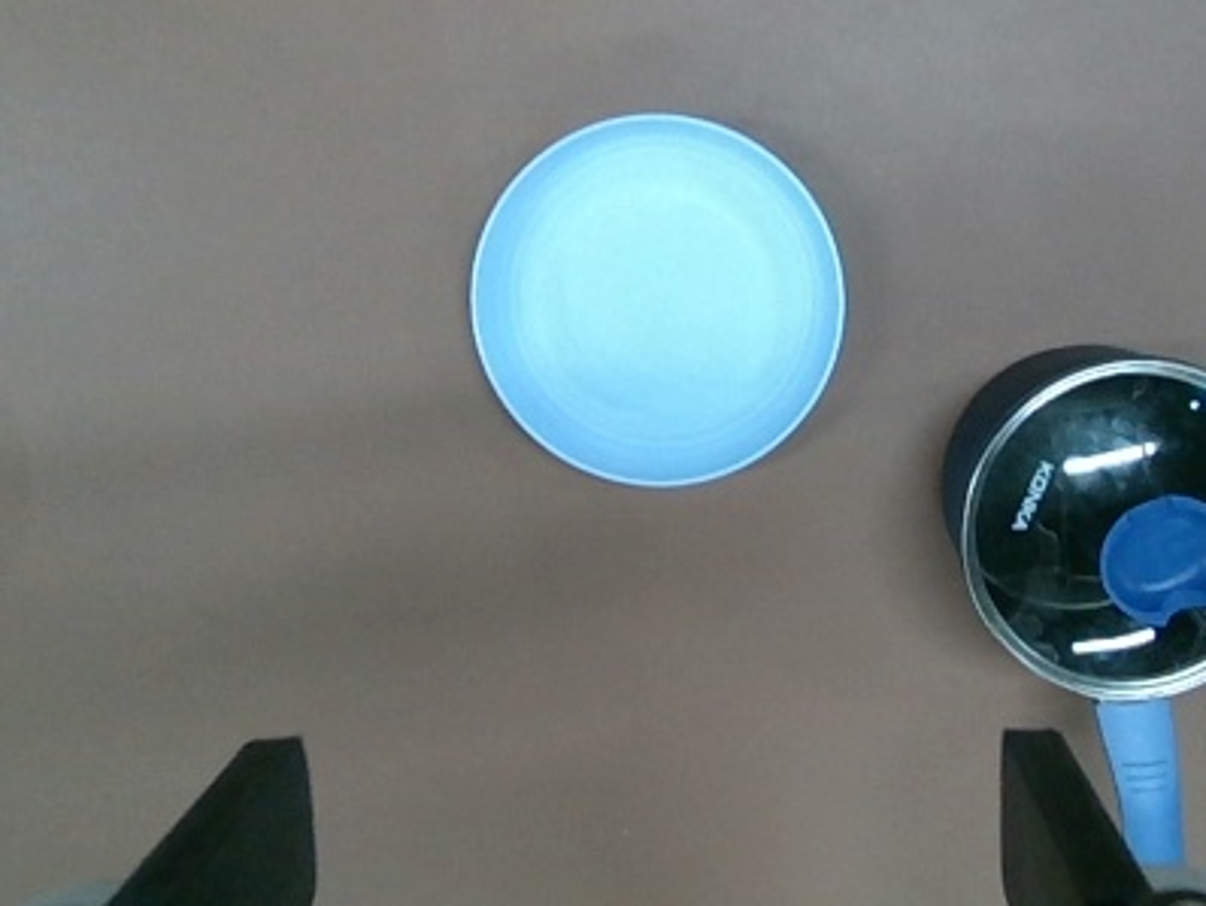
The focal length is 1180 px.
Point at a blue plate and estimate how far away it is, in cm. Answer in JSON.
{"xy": [656, 277], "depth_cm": 64.5}
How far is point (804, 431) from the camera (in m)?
0.66
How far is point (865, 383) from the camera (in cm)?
65.6
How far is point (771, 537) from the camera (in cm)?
66.7
